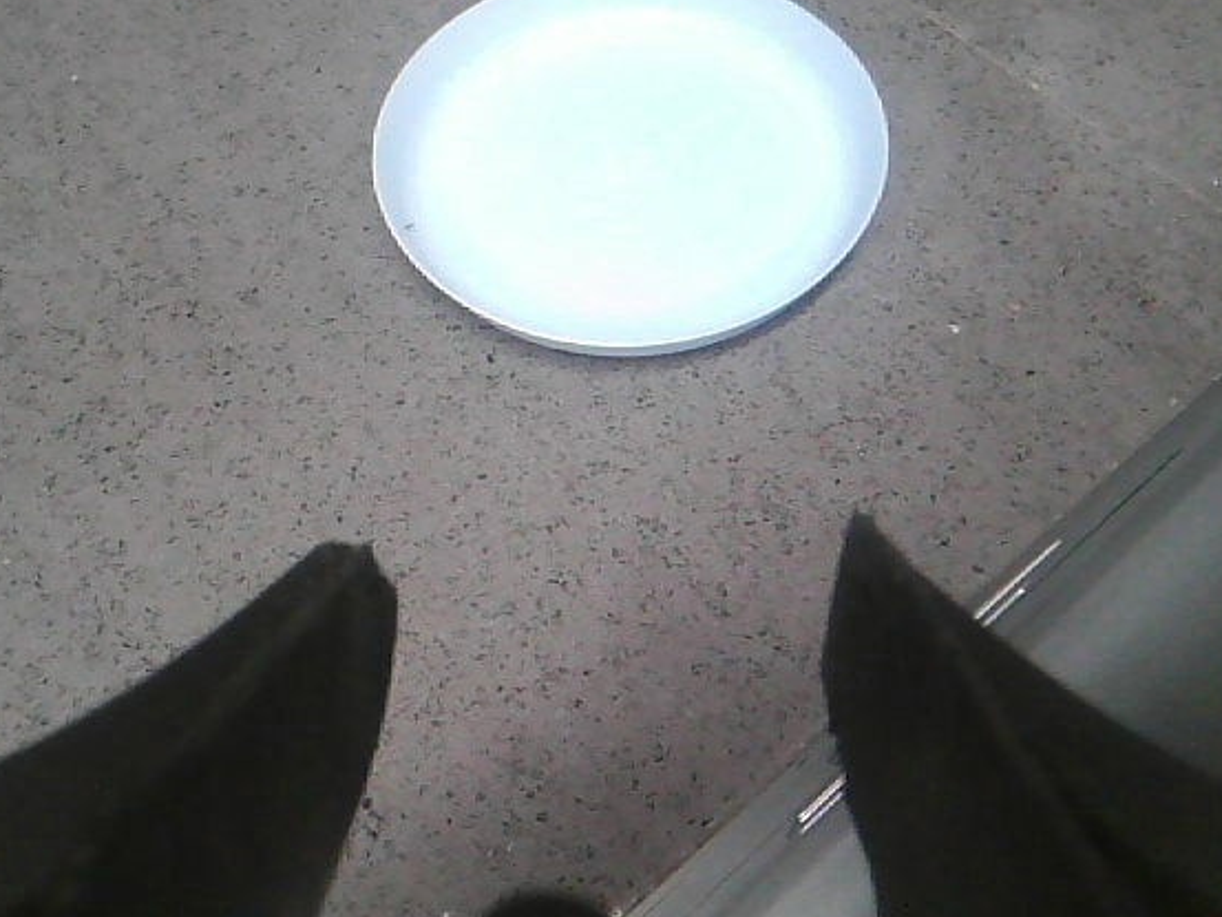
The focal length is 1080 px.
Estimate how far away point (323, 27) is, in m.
0.46
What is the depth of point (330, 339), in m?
0.37
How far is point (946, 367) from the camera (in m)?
0.35
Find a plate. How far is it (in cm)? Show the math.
Location: (630, 155)
Opposite edges: (372, 159), (887, 159)
Size in pixels = 887 - 372 = 515 px
True size: about 18.3 cm
Distance from the camera = focal length * true size / size in pixels = 1080 * 18.3 / 515 = 38.4 cm
